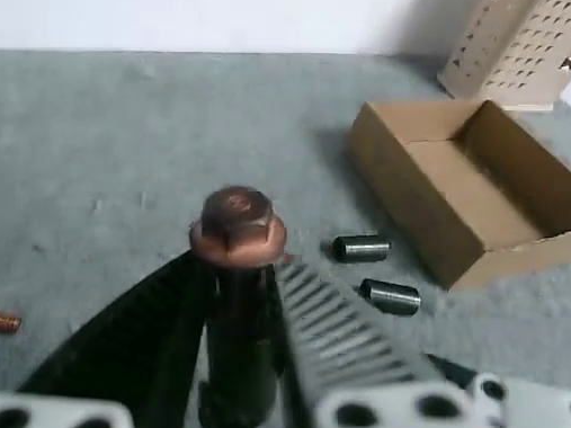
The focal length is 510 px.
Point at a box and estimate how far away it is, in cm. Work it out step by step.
Location: (394, 167)
Opposite edges: (367, 105), (548, 265)
Size in the image = √((548 − 367)² + (265 − 105)²) = 242 px
True size ≈ 18.0 cm
Distance = focal length × true size ÷ size in the image = 510 × 18.0 ÷ 242 = 37.9 cm
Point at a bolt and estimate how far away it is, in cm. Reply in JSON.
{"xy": [238, 224], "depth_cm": 10.4}
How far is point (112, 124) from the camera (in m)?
0.39
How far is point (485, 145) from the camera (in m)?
0.48
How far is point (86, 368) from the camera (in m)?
0.09
